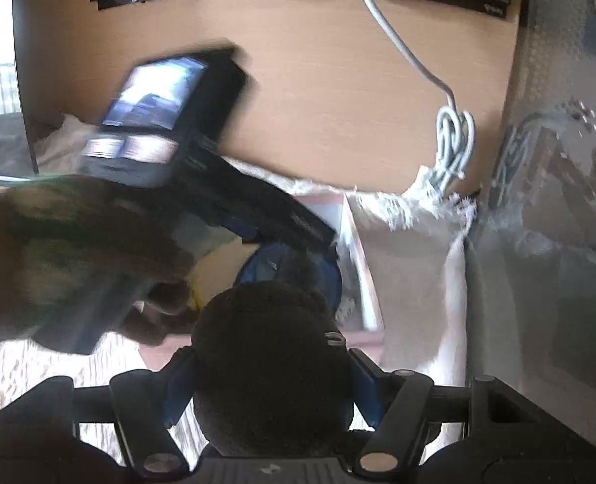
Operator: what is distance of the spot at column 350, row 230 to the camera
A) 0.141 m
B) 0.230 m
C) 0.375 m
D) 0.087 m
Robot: C
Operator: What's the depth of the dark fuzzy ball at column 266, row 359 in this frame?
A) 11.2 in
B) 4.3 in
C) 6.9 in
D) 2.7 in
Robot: B
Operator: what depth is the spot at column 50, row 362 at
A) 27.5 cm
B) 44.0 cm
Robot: A
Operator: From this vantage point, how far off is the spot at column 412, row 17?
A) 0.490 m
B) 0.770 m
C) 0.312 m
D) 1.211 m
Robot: C
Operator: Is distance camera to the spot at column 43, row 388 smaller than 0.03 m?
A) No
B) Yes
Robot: A
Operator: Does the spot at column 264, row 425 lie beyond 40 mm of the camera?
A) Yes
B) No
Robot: A
